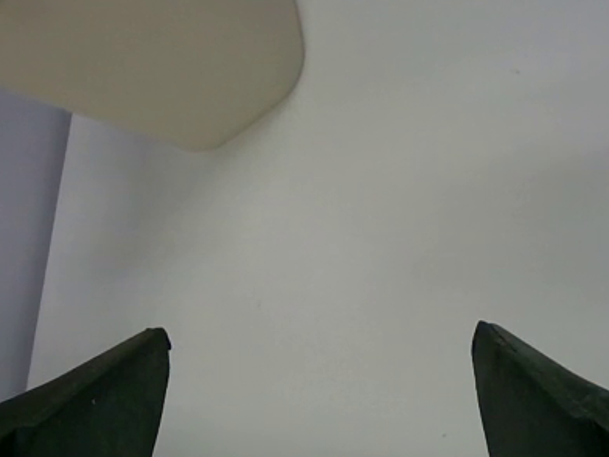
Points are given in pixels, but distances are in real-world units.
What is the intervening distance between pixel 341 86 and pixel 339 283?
17.7 cm

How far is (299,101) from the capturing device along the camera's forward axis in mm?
578

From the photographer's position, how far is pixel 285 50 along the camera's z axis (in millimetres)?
561

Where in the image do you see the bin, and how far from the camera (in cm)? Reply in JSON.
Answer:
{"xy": [137, 31], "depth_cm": 46.0}

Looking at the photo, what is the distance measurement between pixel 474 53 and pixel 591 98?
102 millimetres

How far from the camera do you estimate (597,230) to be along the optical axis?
0.36 m

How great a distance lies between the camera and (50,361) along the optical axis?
78.2 cm

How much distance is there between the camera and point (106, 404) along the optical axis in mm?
112

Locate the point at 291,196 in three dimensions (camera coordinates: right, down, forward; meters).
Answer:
(-0.011, -0.028, 0.555)

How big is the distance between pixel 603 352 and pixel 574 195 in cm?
10.0

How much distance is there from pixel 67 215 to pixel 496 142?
60.9cm

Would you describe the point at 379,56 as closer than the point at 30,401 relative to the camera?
No

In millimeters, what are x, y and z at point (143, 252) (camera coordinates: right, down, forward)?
(-178, 27, 693)

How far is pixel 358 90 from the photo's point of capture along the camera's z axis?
53.1 cm

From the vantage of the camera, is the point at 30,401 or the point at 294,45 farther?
the point at 294,45

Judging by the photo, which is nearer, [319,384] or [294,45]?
[319,384]

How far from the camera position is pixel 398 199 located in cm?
47.4

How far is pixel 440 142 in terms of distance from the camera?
46.1 cm
